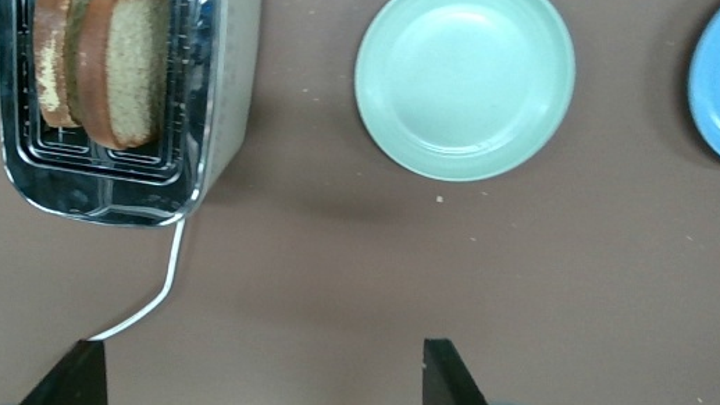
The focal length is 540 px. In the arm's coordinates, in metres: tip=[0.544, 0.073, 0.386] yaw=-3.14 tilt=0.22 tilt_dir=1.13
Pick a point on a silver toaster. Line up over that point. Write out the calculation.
Silver toaster: at (206, 16)
Going straight down, the gripper lands at: (327, 97)
Error right in the image ≈ -0.070 m
Error up in the image ≈ 0.090 m
Image right, in the arm's axes = (cos(yaw), sin(yaw)) = (cos(-3.14), sin(-3.14)) = (-1.000, -0.002)
Image up, in the arm's axes = (-sin(yaw), cos(yaw)) = (0.002, -1.000)
Move = error right × image right + error up × image up = -0.070 × (-1.000, -0.002) + 0.090 × (0.002, -1.000) = (0.070, -0.090) m
Goal = tip + move = (0.544, 0.073) + (0.070, -0.090) = (0.614, -0.017) m
Distance to move = √(0.070² + (-0.090)²) = 0.114 m
Lined up before the move (within 0.02 m)? 0.114 ≥ 0.02, so no
